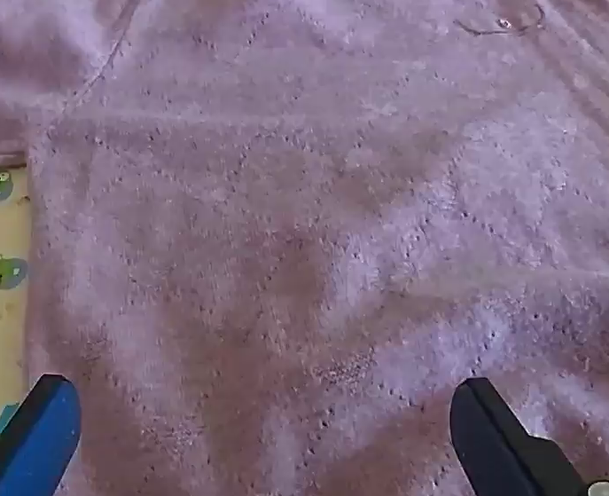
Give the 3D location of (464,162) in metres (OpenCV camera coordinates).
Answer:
(0.086, -0.045, 0.286)

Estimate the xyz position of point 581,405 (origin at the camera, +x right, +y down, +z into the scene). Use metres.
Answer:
(0.117, 0.066, 0.204)

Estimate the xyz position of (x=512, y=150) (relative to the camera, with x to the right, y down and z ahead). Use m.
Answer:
(0.119, -0.055, 0.295)

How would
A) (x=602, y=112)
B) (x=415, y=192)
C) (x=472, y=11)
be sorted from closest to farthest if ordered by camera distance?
1. (x=415, y=192)
2. (x=602, y=112)
3. (x=472, y=11)

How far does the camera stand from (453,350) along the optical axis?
8.66 inches

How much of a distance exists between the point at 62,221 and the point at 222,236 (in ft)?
0.29

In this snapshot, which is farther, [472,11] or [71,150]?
[472,11]

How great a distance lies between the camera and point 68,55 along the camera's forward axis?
336 mm

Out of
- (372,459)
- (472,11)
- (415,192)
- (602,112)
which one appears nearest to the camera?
(372,459)

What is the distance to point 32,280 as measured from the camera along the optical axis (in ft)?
0.83

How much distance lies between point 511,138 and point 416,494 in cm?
20.7

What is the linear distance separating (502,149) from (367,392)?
164 millimetres

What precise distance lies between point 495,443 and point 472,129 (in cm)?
24.1

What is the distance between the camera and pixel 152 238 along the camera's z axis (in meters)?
0.26

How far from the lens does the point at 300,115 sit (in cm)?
31.5

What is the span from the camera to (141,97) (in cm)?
32.8

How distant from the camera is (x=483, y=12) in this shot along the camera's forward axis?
0.39 metres

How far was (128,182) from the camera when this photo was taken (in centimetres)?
28.7

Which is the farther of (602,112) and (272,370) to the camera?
(602,112)

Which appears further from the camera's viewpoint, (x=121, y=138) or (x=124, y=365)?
(x=121, y=138)

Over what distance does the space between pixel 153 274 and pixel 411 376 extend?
0.12 metres

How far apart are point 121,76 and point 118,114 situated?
0.04 metres

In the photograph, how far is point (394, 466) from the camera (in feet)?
0.63
